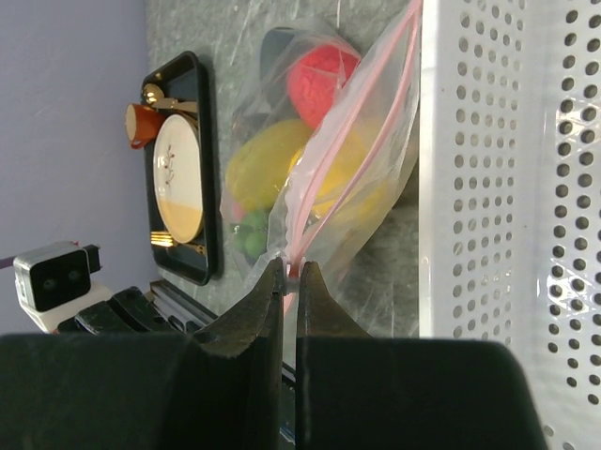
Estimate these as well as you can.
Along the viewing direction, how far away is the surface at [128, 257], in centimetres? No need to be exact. The surface at [128, 257] sits about 75 cm away.
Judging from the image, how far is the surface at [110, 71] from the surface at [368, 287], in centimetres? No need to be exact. Straight line: 65 cm.
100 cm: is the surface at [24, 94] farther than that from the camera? No.
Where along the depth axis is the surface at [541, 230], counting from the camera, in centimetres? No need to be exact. The surface at [541, 230] sits about 22 cm away.
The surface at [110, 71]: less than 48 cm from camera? No.
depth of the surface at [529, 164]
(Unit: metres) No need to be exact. I'd estimate 0.22 m.
